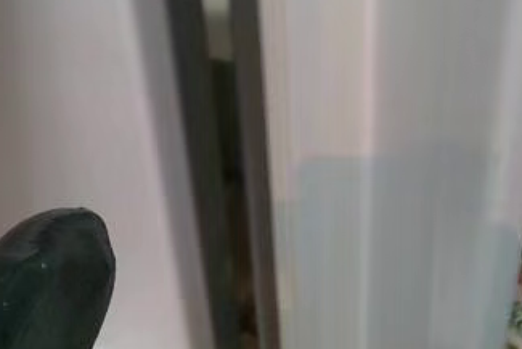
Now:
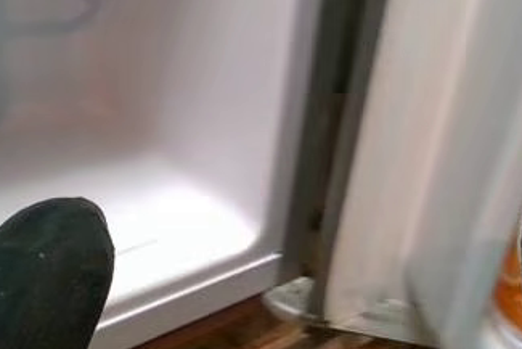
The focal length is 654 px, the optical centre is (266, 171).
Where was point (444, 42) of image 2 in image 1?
[354, 212]
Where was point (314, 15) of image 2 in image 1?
[187, 179]
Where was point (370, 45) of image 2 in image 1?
[265, 211]
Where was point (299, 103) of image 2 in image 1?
[199, 268]
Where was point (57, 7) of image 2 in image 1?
out of view
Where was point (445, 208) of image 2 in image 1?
out of view
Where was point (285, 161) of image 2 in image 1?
[200, 325]
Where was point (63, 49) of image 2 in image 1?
out of view
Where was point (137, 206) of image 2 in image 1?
out of view
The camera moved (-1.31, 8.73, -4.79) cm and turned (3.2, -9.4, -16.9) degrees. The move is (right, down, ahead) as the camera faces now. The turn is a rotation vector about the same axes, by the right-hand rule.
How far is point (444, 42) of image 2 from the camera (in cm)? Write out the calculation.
Same point in image 1: (354, 212)
Lens distortion: small
Corrected for the turn = (354, 212) rotated by (-3.2, 9.4, 16.9) degrees = (444, 291)
Parallax in y = 291 - 42 = 249 px
Pixels from centre = 291 - 171 = 120 px
Depth = (focal length * move down - pixels from centre * move ahead) / parallax = (654 * 8.73 - 120 * (-4.79)) / 249 = (5709.42 - (-574.8)) / 249 = 6284.22 / 249 = 25.2 cm
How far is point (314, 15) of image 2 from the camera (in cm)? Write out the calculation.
Same point in image 1: (187, 179)
Lens distortion: small
Corrected for the turn = (187, 179) rotated by (-3.2, 9.4, 16.9) degrees = (289, 207)
Parallax in y = 207 - 15 = 192 px
Pixels from centre = 207 - 171 = 36 px
Depth = (focal length * move down - pixels from centre * move ahead) / parallax = (654 * 8.73 - 36 * (-4.79)) / 192 = (5709.42 - (-172.44)) / 192 = 5881.86 / 192 = 30.6 cm
